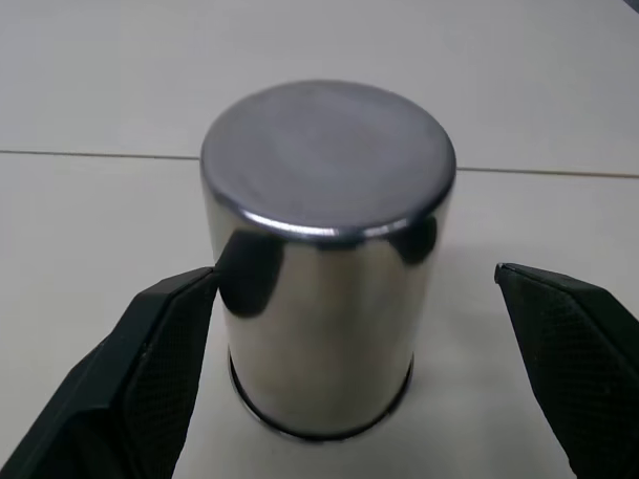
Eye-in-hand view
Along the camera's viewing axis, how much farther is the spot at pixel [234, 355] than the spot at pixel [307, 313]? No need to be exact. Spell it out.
three centimetres

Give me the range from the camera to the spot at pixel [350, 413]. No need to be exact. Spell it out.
eleven centimetres

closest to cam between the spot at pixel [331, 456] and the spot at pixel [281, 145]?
the spot at pixel [281, 145]

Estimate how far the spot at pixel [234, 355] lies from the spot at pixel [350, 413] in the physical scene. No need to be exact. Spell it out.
four centimetres

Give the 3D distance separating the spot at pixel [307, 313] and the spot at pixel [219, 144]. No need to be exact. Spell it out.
four centimetres

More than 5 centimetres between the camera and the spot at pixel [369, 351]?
yes

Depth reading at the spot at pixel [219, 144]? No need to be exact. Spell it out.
nine centimetres

